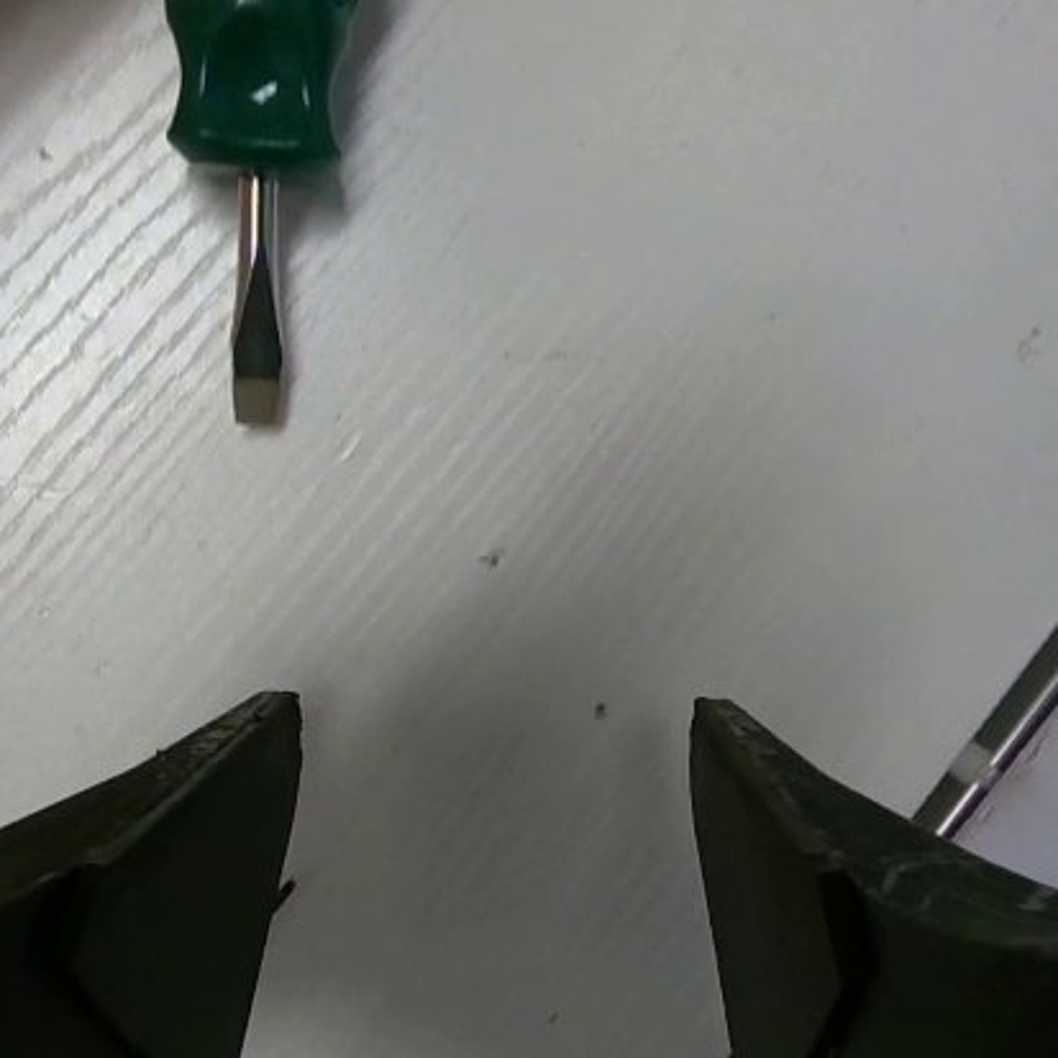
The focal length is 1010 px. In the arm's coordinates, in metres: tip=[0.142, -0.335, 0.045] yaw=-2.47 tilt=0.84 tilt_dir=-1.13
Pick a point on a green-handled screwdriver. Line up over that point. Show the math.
Green-handled screwdriver: pixel (252, 85)
Spot straight below the gripper: (455, 689)
Offset right in the image: about -0.033 m
Offset up in the image: about 0.089 m
Image right, in the arm's axes = (cos(yaw), sin(yaw)) = (cos(-2.47), sin(-2.47)) = (-0.783, -0.622)
Image up, in the arm's axes = (-sin(yaw), cos(yaw)) = (0.622, -0.783)
Move = offset right * image right + offset up * image up = -0.033 * (-0.783, -0.622) + 0.089 * (0.622, -0.783) = (0.081, -0.049) m
New position = tip + move = (0.142, -0.335) + (0.081, -0.049) = (0.223, -0.384) m
Distance to move = sqrt(0.081^2 + (-0.049)^2) = 0.095 m
Already lined up (within 0.02 m)? 0.095 >= 0.02, so no
